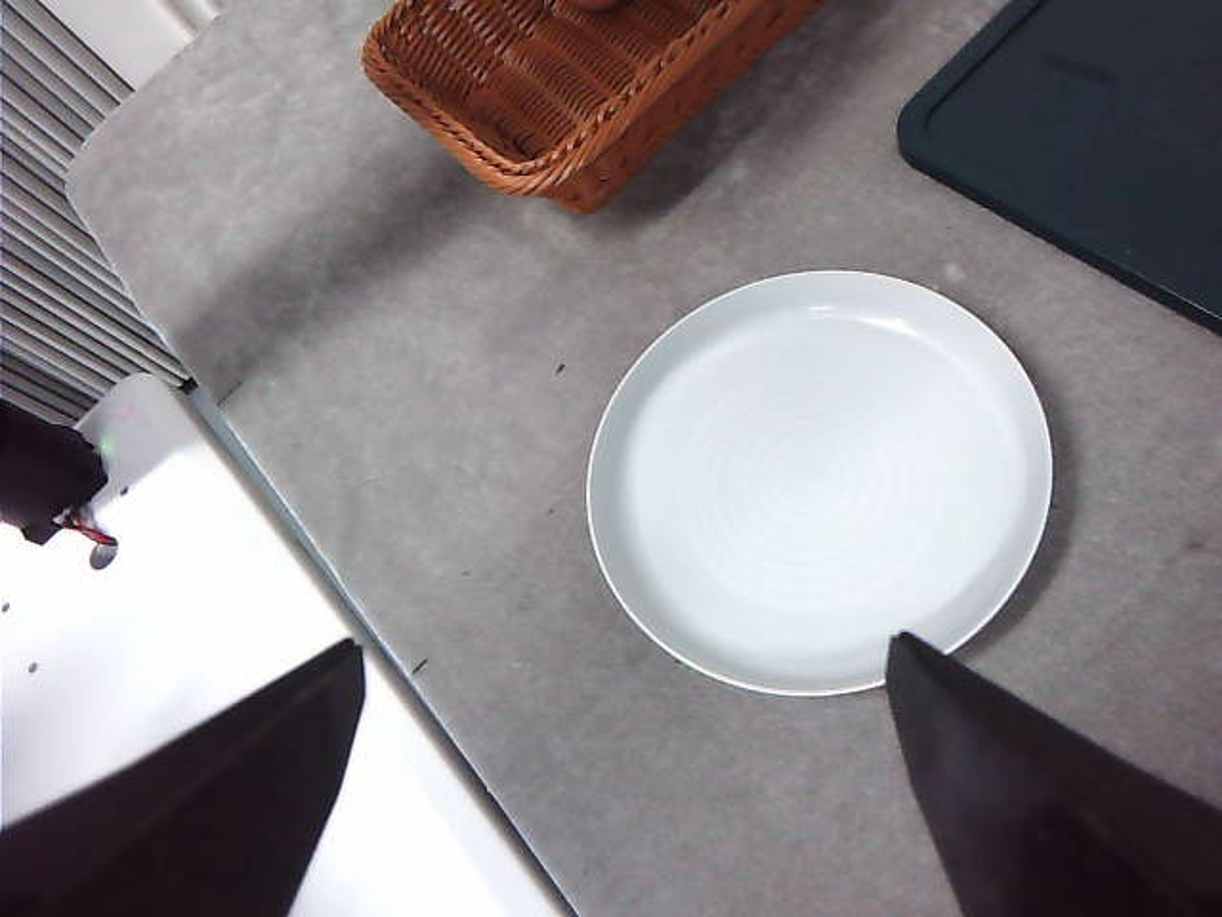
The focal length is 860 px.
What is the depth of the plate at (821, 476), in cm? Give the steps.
True span ≈ 18.7 cm
Edges: (607, 581), (1030, 381)
Span in pixels = √((1030 − 607)² + (581 − 381)²) = 468 px
Depth = focal length × true span / span in pixels = 860 × 18.7 / 468 = 34.4 cm
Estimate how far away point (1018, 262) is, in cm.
37.3
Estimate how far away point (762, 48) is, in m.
0.462
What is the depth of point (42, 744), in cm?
45.1
